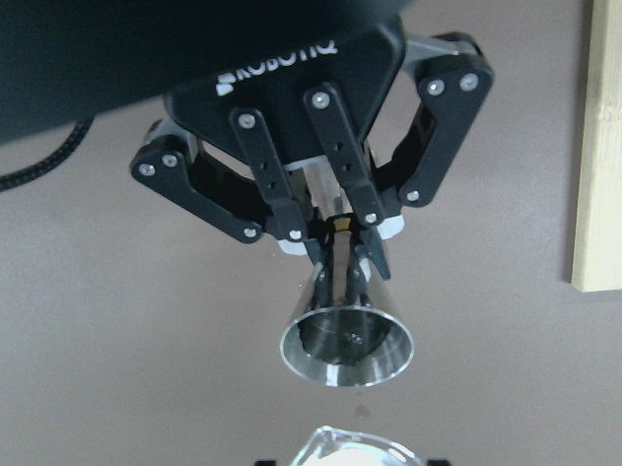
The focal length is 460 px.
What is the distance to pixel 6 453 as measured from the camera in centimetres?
44.9

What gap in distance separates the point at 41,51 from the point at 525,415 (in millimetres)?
478

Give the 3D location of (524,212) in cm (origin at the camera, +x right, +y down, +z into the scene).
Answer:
(17.2, -1.7, 36.7)

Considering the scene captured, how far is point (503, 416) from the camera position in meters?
0.428

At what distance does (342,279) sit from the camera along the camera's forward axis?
160 millimetres

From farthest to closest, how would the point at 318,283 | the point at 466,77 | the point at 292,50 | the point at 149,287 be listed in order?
the point at 149,287, the point at 318,283, the point at 466,77, the point at 292,50

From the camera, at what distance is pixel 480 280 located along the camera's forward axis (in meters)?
0.386

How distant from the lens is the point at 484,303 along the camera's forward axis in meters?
0.392

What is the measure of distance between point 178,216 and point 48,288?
5.31 inches

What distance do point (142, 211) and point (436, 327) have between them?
0.268m

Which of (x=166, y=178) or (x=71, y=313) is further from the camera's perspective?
(x=71, y=313)

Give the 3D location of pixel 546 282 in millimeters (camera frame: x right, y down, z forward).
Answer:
(200, 42, 385)

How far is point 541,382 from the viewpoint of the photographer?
41.6 centimetres

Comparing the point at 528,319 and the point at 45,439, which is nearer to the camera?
the point at 528,319

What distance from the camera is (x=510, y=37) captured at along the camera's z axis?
0.327 m

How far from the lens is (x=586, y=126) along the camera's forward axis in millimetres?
340

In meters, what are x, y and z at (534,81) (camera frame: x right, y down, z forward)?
(0.165, -0.112, 0.336)

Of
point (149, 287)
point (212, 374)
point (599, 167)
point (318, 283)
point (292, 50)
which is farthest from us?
point (212, 374)

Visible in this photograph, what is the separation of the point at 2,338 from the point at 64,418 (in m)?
0.096

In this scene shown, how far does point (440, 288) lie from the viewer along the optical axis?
1.274 feet

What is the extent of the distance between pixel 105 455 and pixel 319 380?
377 millimetres

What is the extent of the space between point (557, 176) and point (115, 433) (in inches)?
18.02

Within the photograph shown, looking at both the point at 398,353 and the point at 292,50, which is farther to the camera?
the point at 398,353
